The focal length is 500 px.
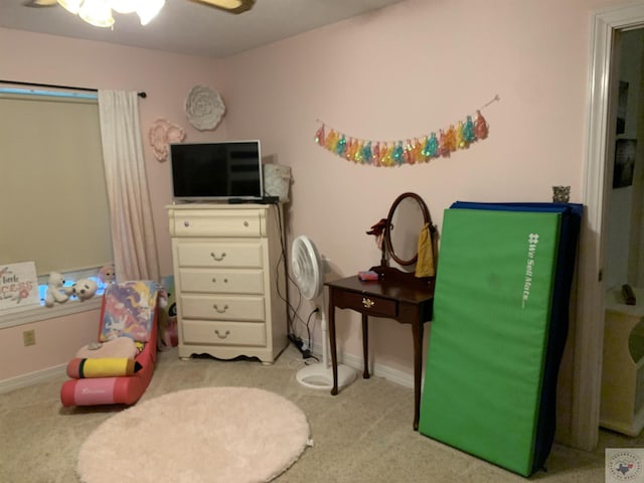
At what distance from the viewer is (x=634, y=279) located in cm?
318

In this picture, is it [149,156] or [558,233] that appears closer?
[558,233]

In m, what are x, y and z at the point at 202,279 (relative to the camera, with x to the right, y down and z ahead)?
(-0.86, 0.27, 3.59)

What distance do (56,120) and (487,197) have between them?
115 inches

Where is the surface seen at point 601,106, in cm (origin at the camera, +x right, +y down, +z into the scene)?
(123, -59, 218)

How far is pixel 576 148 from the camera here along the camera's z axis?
7.49 ft

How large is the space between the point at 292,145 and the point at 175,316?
1.66 meters

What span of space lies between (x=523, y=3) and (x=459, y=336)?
1.62m

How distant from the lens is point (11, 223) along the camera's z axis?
11.0 feet

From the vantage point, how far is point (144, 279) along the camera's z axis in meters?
3.84

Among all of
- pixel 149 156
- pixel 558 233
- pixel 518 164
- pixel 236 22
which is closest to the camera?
pixel 558 233

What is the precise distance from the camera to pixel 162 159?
13.0 feet

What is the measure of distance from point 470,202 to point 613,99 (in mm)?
779

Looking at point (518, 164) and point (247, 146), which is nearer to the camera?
point (518, 164)

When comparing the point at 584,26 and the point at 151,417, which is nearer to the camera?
the point at 584,26

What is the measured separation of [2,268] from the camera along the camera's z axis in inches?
131

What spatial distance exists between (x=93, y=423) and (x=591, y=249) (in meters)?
2.78

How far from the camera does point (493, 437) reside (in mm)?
2273

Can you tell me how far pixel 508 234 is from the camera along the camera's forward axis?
2.24 m

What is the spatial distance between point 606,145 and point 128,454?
2.69 metres

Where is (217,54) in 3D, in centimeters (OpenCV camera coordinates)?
(-86, -153, 407)

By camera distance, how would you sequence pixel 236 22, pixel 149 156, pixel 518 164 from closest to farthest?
pixel 518 164, pixel 236 22, pixel 149 156

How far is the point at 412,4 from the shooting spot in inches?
111
